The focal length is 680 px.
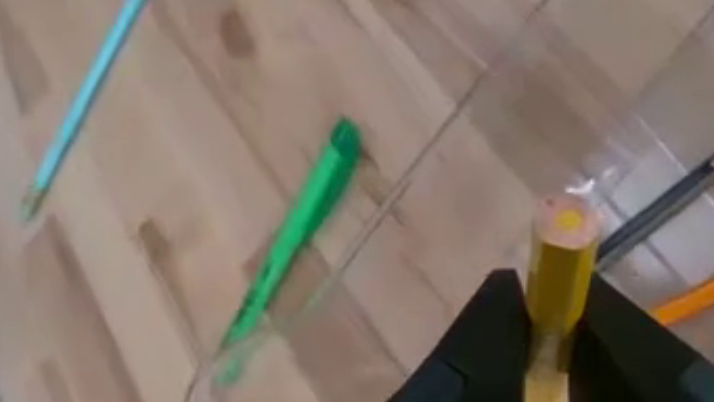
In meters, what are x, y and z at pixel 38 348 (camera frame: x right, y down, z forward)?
(-0.174, 0.082, 0.421)

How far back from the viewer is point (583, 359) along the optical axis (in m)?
0.080

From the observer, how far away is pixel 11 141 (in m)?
0.463

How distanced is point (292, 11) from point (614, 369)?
0.308 meters

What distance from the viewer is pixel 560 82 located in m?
0.264

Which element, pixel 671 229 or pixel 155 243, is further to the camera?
pixel 155 243

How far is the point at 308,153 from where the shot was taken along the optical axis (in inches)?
13.03

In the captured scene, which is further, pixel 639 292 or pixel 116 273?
pixel 116 273

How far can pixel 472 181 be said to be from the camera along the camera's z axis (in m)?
0.281

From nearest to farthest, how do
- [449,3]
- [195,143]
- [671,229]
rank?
[671,229] → [449,3] → [195,143]

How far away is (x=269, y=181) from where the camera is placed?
34.3 cm

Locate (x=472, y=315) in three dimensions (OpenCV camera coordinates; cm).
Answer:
(1.5, 1.5, 8.7)

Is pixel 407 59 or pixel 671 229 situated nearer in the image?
pixel 671 229

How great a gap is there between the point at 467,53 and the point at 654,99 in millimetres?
84

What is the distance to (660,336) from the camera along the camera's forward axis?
7.6cm

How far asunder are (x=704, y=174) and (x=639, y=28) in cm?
6.4

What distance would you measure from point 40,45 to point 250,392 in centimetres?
26.9

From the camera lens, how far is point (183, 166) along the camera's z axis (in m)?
0.377

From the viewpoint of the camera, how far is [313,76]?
1.103 feet

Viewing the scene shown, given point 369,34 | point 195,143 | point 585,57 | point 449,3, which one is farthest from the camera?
point 195,143

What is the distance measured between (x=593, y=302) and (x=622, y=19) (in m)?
0.198

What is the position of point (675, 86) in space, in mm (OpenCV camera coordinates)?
(119, -43, 237)

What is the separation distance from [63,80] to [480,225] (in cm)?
29.0
